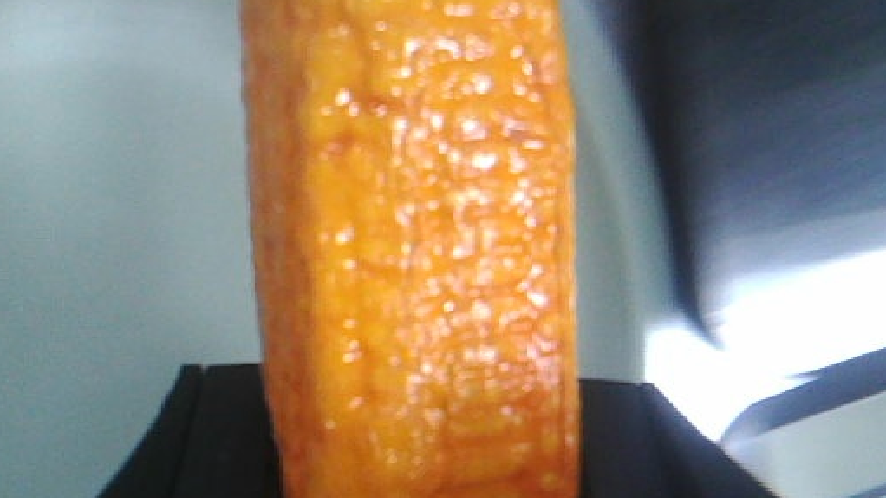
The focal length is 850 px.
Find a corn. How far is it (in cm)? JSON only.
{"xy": [408, 96], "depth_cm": 8.0}
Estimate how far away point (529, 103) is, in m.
0.084
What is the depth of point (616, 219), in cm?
15.3
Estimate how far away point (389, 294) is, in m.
0.081
